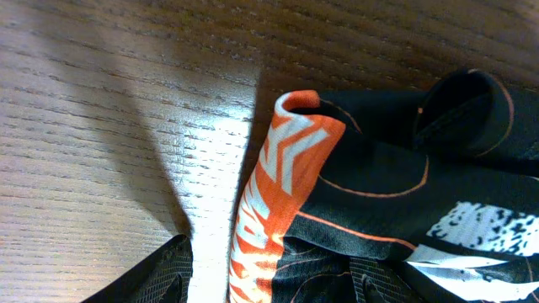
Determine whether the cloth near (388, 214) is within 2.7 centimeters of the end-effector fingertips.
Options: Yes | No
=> No
